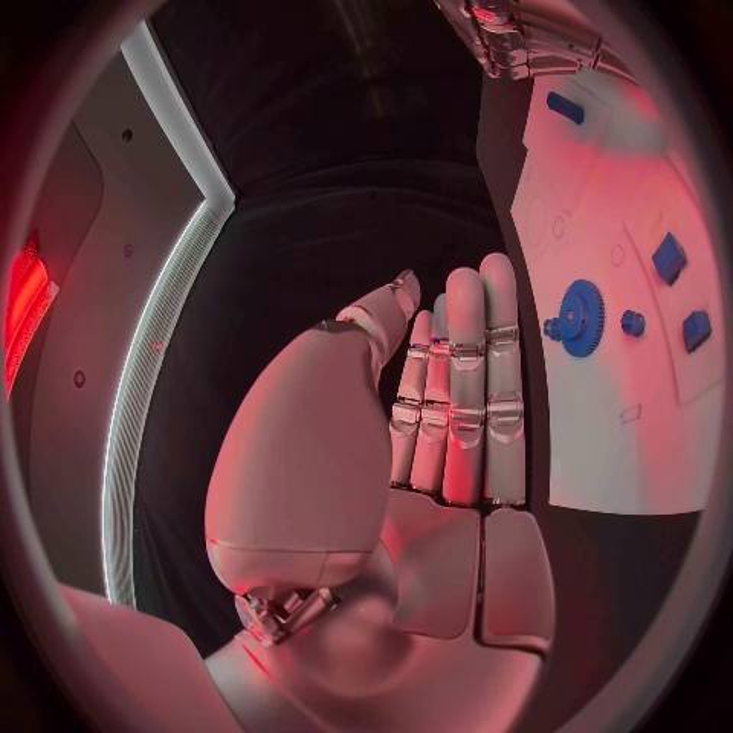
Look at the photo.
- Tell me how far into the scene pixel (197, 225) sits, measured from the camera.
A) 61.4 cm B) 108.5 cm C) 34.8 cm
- B) 108.5 cm
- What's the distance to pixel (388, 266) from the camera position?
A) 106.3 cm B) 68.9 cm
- B) 68.9 cm
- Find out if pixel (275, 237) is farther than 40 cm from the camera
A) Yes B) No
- A) Yes
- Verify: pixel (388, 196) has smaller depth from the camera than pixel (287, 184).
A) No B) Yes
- B) Yes
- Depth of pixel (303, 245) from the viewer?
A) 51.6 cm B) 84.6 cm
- B) 84.6 cm
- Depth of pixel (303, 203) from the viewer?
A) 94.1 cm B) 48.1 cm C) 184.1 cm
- A) 94.1 cm
